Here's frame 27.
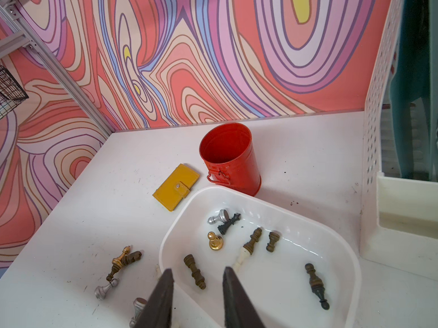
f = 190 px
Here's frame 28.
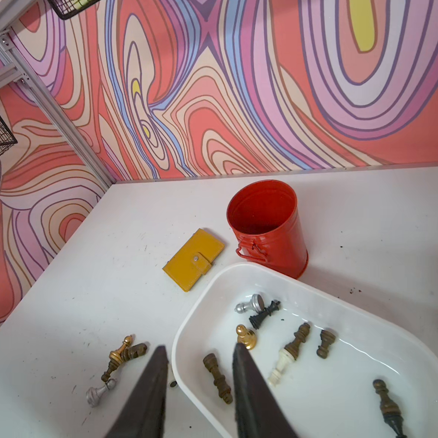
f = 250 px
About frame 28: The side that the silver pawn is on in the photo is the left.
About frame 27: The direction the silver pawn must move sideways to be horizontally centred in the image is right.
